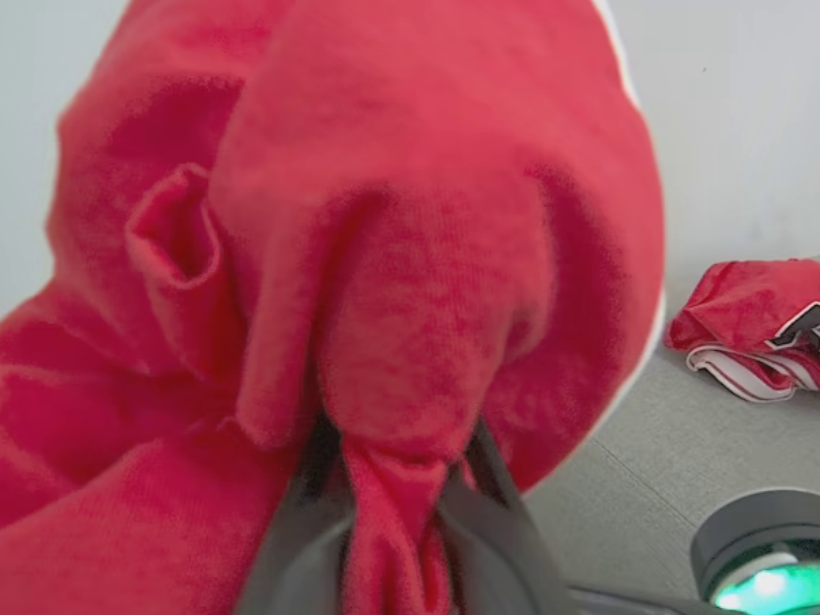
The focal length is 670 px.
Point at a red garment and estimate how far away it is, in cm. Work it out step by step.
Position in the image: (783, 324)
Endpoints: (807, 260), (807, 388)
Apparent size = 388 - 260 = 128 px
True size ≈ 10.5 cm
Depth = focal length · true size / apparent size = 670 · 10.5 / 128 = 55.0 cm
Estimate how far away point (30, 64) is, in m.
0.539
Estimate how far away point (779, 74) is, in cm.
102.9
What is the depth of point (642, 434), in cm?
53.0
